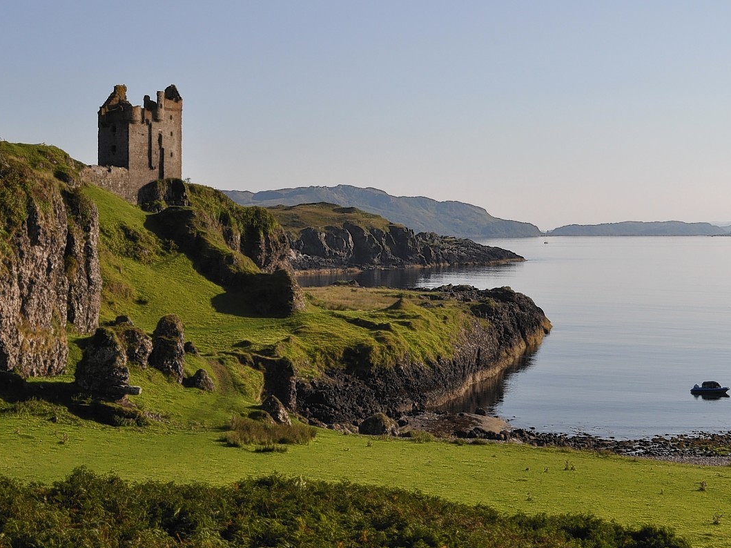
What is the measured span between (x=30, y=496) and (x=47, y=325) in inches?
1033

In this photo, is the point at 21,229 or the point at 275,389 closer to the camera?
the point at 21,229

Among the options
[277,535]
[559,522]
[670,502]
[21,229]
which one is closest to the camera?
[277,535]

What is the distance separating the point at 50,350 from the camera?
48.4 meters

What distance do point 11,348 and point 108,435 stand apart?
29.0ft

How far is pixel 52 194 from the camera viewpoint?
52.0m

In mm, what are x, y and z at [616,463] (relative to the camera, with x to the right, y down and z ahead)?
(15380, 11589, 48418)

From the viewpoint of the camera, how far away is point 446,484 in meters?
37.6

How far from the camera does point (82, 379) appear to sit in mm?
45040

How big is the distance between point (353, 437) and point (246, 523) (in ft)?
82.6

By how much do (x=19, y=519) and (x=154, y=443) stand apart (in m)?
18.2

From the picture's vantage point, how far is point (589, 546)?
92.7 feet

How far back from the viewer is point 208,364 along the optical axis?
197ft

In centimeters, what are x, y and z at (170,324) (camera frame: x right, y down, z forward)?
(-1375, 352, 5586)

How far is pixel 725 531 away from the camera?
32580 millimetres

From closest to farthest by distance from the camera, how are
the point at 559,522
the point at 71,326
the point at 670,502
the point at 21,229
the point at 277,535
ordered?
the point at 277,535, the point at 559,522, the point at 670,502, the point at 21,229, the point at 71,326

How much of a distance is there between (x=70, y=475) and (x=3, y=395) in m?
14.1

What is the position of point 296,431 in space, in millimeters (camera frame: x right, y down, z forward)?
(-4090, 9357, 47147)

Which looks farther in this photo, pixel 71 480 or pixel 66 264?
pixel 66 264

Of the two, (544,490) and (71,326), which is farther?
(71,326)

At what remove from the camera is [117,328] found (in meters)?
53.6

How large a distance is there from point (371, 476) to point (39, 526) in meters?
18.2

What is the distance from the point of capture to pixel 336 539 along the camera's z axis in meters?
26.1
